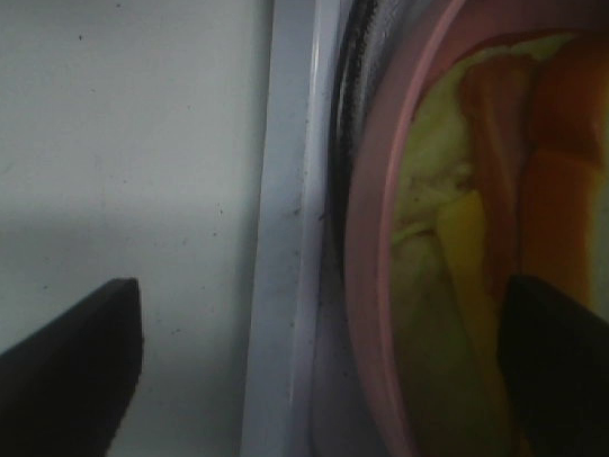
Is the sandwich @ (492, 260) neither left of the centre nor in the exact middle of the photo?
yes
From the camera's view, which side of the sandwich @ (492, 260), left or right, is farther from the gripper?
right
